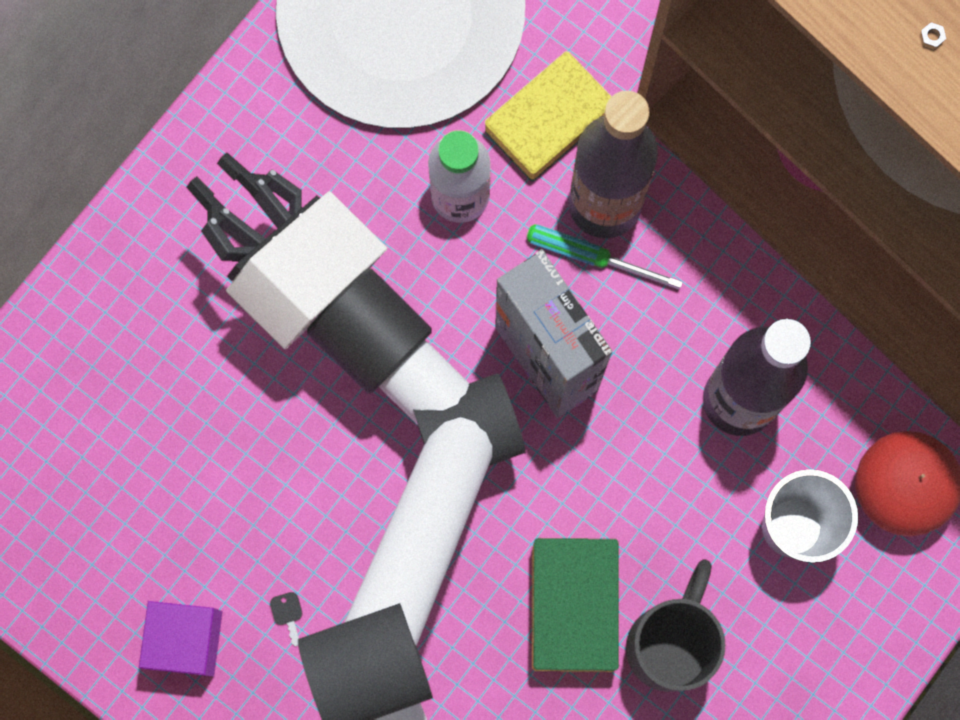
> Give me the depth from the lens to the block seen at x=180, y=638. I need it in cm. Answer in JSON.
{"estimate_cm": 137}
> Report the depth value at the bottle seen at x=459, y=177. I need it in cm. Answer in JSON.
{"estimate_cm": 139}
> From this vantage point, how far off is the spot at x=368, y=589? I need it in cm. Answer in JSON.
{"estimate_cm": 120}
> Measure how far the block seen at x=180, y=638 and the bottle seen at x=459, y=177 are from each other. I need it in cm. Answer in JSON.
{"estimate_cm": 41}
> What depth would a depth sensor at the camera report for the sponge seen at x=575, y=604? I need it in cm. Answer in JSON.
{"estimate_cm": 139}
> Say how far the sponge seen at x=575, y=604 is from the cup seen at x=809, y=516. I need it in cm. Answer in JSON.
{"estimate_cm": 20}
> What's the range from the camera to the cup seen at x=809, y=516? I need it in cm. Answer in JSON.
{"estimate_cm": 144}
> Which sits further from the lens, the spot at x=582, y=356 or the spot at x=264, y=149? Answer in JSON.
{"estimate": "spot at x=264, y=149"}
